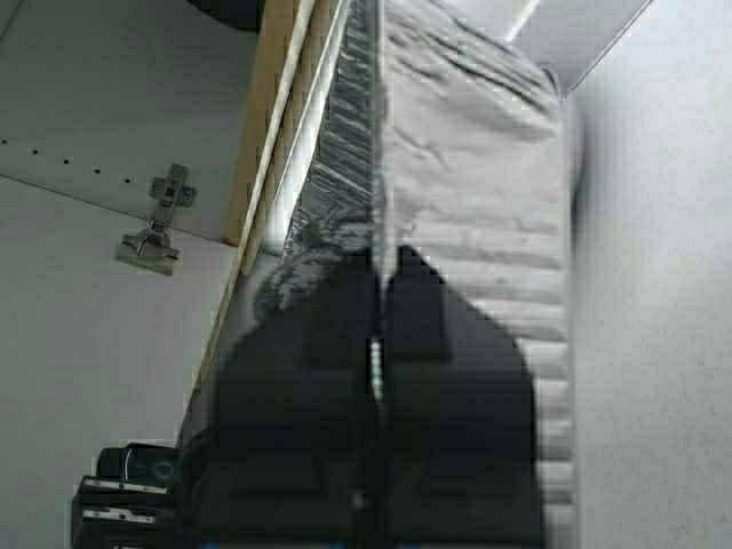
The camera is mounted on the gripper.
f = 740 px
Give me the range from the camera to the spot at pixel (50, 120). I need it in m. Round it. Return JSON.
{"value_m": 0.74}
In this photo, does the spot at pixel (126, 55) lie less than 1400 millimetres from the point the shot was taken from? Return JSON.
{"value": true}
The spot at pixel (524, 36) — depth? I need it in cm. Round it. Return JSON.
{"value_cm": 74}
